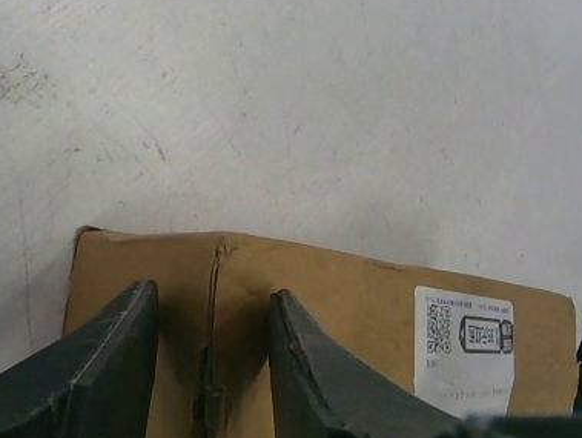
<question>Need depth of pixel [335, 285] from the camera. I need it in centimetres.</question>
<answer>The camera is 16.7 centimetres from pixel [335, 285].</answer>
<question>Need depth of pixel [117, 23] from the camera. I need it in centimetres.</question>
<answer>The camera is 19.5 centimetres from pixel [117, 23].</answer>
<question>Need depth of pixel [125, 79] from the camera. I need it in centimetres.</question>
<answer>The camera is 19.8 centimetres from pixel [125, 79].</answer>
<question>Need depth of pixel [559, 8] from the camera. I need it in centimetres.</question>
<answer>The camera is 50.3 centimetres from pixel [559, 8].</answer>
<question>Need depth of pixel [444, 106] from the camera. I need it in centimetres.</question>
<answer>The camera is 36.2 centimetres from pixel [444, 106].</answer>
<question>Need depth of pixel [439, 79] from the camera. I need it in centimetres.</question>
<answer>The camera is 35.7 centimetres from pixel [439, 79].</answer>
